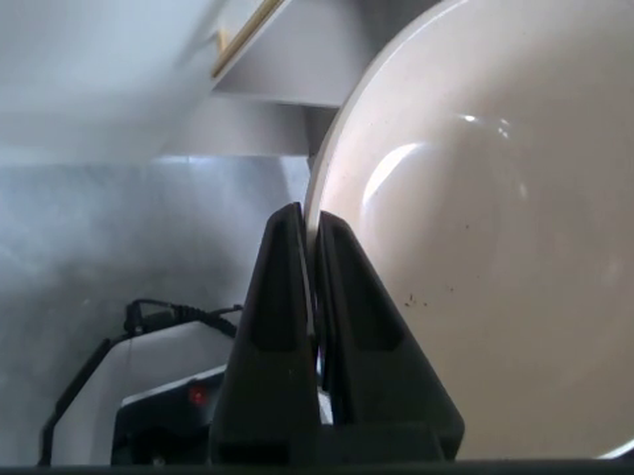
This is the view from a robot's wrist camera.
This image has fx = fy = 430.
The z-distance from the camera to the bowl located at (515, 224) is 17.1 cm.
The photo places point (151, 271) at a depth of 88.2 cm.
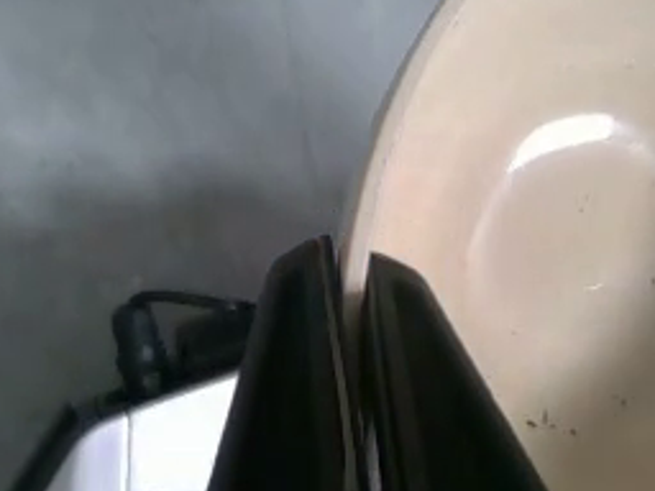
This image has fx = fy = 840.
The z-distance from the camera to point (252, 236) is 68.7 cm.
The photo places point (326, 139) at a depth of 70.6 cm.
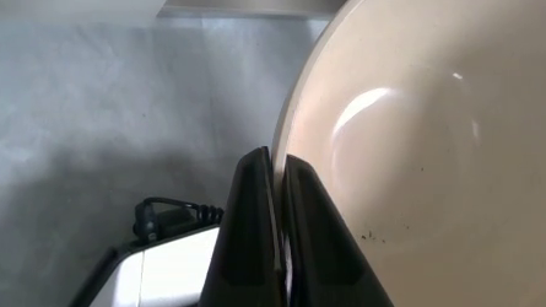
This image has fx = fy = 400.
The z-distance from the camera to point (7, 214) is 58.1 cm.
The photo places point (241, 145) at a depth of 78.4 cm.
